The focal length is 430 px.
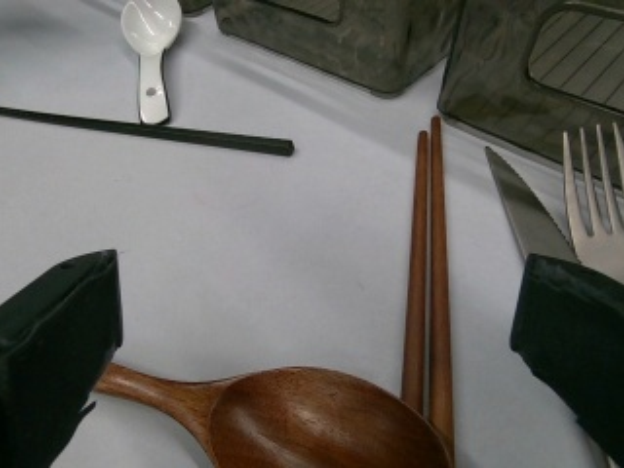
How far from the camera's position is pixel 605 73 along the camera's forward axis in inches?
9.08

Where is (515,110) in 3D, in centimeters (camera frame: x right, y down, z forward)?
(8.5, -5.2, 18.6)

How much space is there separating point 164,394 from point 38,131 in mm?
193

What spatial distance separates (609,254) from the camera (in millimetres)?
158

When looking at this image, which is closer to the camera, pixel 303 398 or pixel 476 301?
pixel 303 398

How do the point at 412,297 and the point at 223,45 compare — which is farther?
the point at 223,45

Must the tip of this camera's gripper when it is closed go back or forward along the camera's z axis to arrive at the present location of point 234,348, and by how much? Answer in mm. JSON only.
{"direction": "forward", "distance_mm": 32}

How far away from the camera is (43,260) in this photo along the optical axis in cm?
17.3

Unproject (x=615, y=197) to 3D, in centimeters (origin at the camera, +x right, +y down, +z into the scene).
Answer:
(11.0, -1.3, 16.5)

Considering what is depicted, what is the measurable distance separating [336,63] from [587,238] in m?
0.148

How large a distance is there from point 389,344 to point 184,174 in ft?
0.407

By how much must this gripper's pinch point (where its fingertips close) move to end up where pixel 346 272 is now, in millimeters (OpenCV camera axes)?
(14, 8, 50)

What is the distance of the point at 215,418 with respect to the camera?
11.8cm

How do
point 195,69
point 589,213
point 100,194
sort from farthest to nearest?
point 195,69, point 100,194, point 589,213

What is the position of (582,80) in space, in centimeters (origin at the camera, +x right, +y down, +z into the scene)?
(13.6, -7.8, 22.8)

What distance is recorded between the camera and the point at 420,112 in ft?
0.726

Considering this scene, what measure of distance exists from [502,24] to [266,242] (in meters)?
0.124

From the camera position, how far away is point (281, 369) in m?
0.127

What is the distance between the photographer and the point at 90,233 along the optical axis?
18.1 centimetres

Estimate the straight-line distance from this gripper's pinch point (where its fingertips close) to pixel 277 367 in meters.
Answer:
0.047

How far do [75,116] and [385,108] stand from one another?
0.177 m

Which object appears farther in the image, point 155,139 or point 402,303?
point 155,139

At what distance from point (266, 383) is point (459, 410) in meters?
0.058

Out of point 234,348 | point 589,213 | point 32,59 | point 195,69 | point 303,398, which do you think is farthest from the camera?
point 32,59

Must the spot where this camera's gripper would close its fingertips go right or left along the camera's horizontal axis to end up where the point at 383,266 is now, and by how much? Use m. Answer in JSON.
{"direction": "right", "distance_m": 0.028}

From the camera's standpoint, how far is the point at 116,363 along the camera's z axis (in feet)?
0.466

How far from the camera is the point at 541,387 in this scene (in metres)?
0.133
